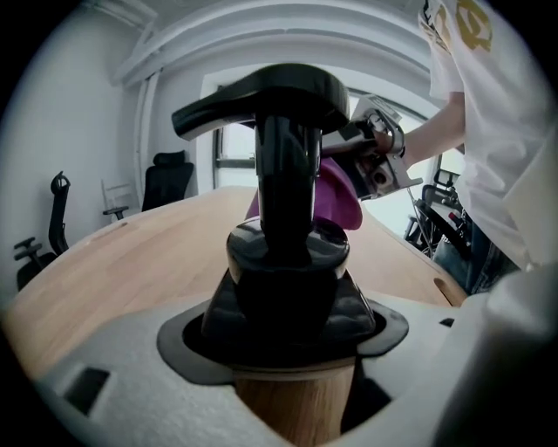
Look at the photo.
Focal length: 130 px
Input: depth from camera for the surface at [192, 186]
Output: 111.9 cm
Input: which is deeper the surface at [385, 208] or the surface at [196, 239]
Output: The surface at [385, 208]
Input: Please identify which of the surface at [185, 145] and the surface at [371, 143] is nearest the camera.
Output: The surface at [371, 143]
